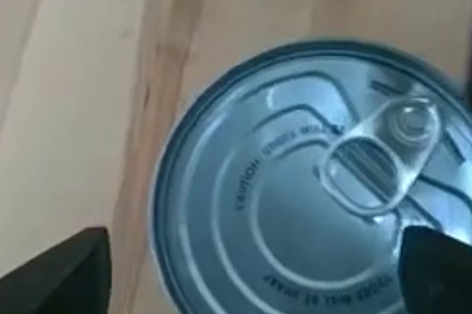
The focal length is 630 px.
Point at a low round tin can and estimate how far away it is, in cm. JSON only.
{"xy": [332, 151], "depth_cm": 14.2}
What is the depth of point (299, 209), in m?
0.141
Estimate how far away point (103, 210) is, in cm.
19.0
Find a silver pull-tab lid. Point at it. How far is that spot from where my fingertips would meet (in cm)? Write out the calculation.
Where the fingertips would meet: at (259, 250), depth ~ 11.0 cm
Silver pull-tab lid: at (374, 162), depth ~ 14.1 cm
Ahead = object depth - fingertip depth = 14.1 - 11.0 = 3.1 cm
Right of the fingertips ~ 2.9 cm
Down from the fingertips ~ -1.4 cm
Total distance = sqrt(ahead**2 + right**2 + down**2) = sqrt(3.1**2 + 2.9**2 + (-1.4)**2) = 4.5 cm
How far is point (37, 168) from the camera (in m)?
0.196
